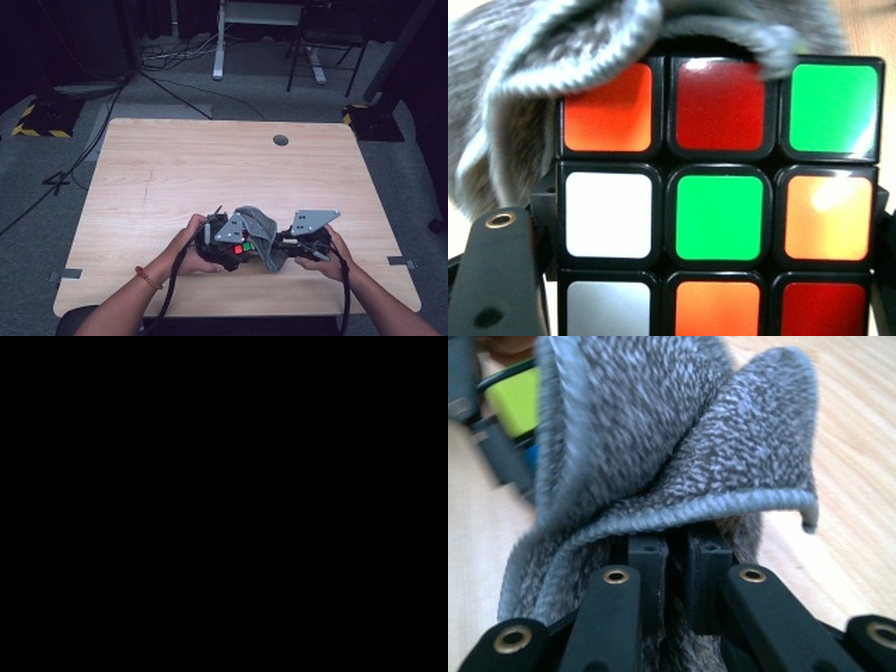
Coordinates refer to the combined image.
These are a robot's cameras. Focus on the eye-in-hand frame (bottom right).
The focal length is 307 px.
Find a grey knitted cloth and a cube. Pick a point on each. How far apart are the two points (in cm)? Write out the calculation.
Grey knitted cloth: pixel (659, 441), depth ≈ 8.5 cm
Cube: pixel (517, 399), depth ≈ 11.2 cm
Difference across the image ≈ 5.5 cm
Depth difference = 11.2 - 8.5 = 2.7 cm
Total distance = sqrt(difference across the image^2 + depth difference^2) = sqrt(5.5^2 + 2.7^2) = 6.1 cm
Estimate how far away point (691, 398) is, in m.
0.088
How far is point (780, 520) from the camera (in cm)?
21.4
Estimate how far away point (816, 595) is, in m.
0.183
